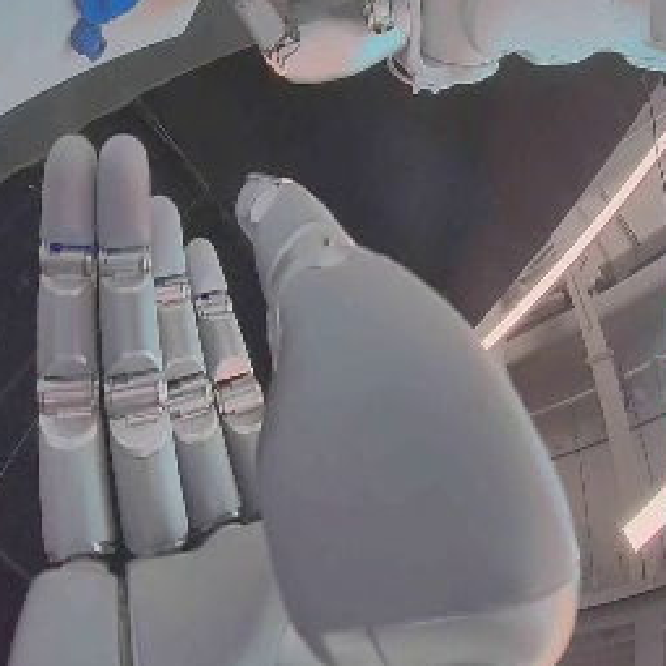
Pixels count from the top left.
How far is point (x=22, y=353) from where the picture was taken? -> ~20.9 in.
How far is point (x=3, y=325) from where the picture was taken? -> ~19.9 in.
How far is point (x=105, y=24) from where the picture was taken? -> ~7.4 in.
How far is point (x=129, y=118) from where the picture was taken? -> ~30.2 in.
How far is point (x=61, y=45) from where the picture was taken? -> ~6.2 in.
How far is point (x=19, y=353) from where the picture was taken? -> ~20.7 in.
